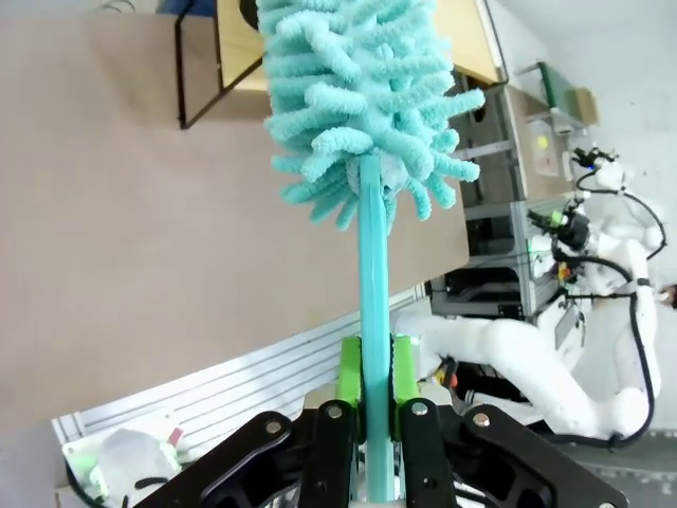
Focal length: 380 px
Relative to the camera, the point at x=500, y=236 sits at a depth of 263.8 cm.
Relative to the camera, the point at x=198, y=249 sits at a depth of 57.5 cm.
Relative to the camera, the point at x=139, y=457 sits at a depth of 53.0 cm.
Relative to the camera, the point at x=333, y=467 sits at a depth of 8.2 cm.
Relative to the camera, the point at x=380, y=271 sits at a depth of 12.5 cm.
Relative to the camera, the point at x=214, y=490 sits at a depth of 7.5 cm.
